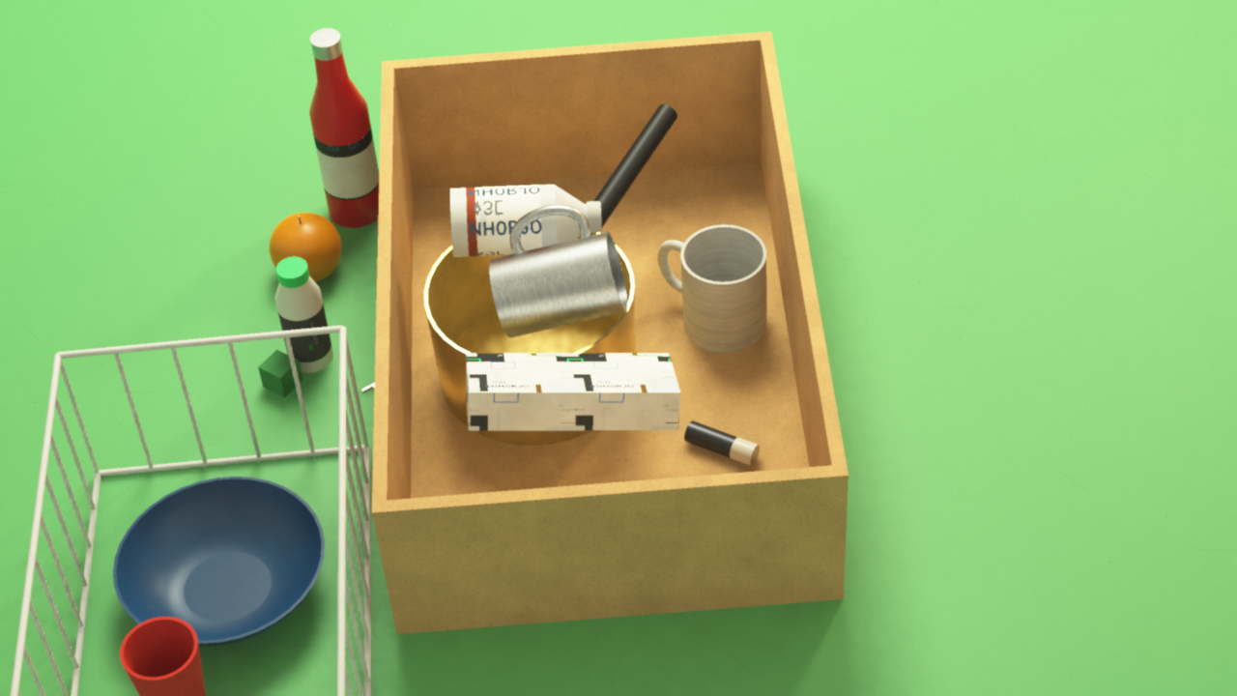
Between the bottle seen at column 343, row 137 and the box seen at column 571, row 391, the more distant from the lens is the bottle.
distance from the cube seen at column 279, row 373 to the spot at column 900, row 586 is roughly 0.64 metres
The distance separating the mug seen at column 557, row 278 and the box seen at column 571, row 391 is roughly 0.13 metres.
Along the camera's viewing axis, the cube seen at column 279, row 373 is 2.16 metres out.
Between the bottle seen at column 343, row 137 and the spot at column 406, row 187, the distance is 0.09 metres.
